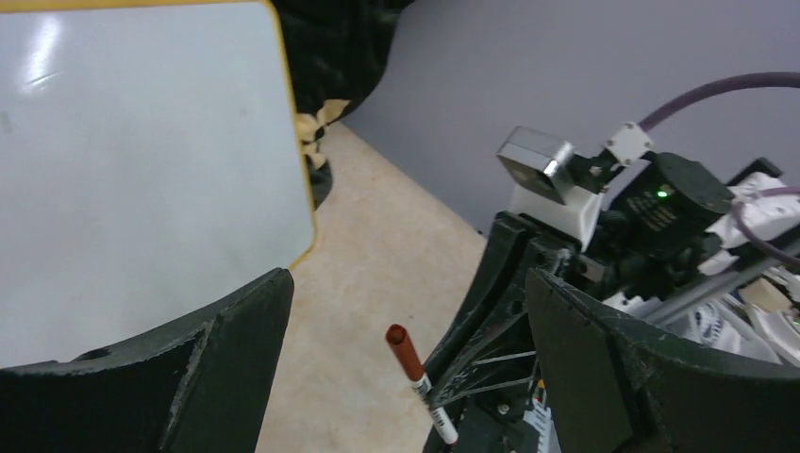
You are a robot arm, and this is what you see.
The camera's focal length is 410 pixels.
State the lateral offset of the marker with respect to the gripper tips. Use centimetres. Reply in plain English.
0.4 cm to the left, approximately.
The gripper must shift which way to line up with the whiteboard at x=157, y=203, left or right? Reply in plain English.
Easy: left.
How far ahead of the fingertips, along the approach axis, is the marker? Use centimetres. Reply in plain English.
1.0 cm in the pointing direction.
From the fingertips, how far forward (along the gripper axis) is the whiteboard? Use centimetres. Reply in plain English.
That'd be 13.0 cm.
